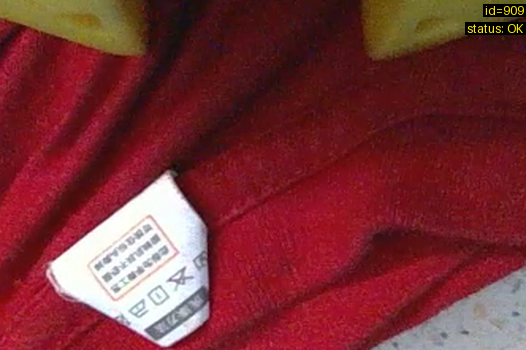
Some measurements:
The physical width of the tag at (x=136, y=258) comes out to 2.2 centimeters.
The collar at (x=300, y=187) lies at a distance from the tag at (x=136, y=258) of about 2.9 centimeters.
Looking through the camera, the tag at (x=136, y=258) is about 10.1 centimeters away.
